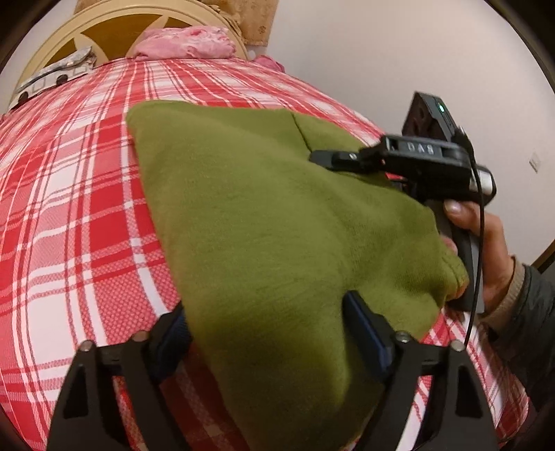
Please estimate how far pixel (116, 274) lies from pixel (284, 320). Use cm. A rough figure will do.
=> 10 centimeters.
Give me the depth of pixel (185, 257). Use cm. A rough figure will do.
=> 9 centimeters.
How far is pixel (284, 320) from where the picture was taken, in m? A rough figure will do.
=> 0.08 meters.
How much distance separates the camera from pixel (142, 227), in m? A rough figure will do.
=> 0.12 meters.
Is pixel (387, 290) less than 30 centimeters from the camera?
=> Yes.
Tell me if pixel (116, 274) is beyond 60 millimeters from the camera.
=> Yes.
